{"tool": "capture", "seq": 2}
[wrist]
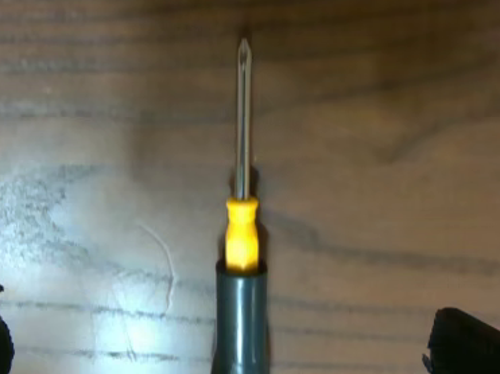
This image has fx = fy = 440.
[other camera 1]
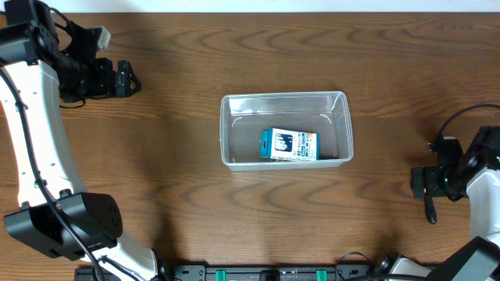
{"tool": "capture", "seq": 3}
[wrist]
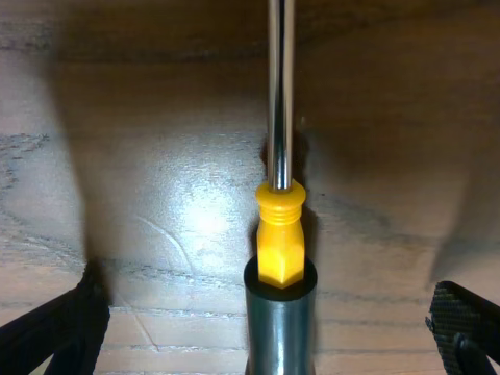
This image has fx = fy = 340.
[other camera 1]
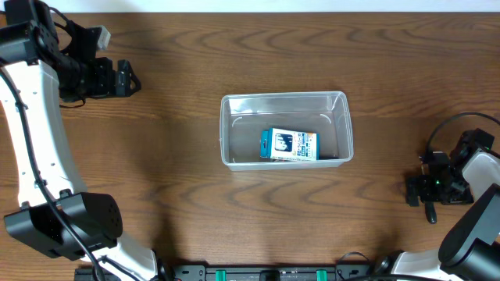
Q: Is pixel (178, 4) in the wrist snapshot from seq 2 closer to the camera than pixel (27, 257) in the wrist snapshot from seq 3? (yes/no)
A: No
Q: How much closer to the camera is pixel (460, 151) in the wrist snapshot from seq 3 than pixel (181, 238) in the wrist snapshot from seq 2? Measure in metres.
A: 0.080 metres
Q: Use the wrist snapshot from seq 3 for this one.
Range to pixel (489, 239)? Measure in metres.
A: Approx. 0.091 metres
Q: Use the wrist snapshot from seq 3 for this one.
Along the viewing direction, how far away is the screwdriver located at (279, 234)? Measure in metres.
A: Approx. 0.072 metres
